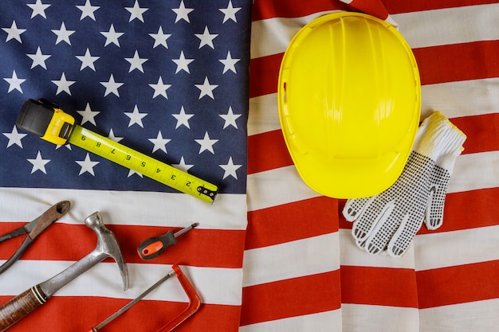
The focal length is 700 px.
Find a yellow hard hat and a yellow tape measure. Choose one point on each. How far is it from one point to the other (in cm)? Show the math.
Yellow hard hat: at (349, 104), depth ≈ 99.4 cm
Yellow tape measure: at (107, 147), depth ≈ 105.4 cm
Difference in the image plane ≈ 36.3 cm
Depth difference = 105.4 - 99.4 = 6.0 cm
Straight-line distance = sqrt(difference in the image plane^2 + depth difference^2) = sqrt(36.3^2 + 6.0^2) = 36.8 cm
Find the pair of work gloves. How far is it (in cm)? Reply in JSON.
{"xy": [410, 193], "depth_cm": 111.8}
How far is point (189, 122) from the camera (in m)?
1.077
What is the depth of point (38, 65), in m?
1.065
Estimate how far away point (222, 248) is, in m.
1.074
